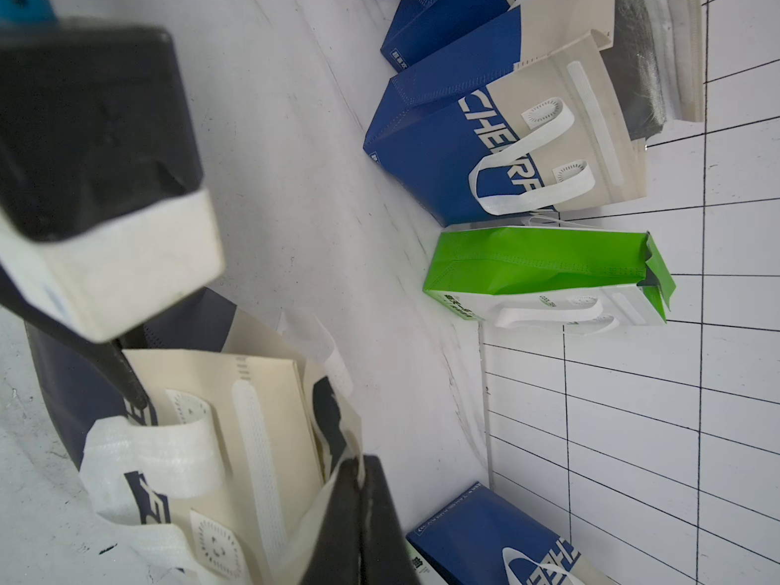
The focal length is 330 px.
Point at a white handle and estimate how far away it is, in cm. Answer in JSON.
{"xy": [514, 317], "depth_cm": 41.9}
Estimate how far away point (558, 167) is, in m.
0.353
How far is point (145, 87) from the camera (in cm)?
5.7
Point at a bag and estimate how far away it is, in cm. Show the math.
Position in the image: (514, 277)
Endpoints: (546, 326), (552, 228)
Apparent size = √((552 − 546)² + (326 − 228)²) = 98 px
Physical size ≈ 11.2 cm
Distance = focal length × physical size / apparent size = 330 × 11.2 / 98 = 37.7 cm
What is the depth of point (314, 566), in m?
0.060
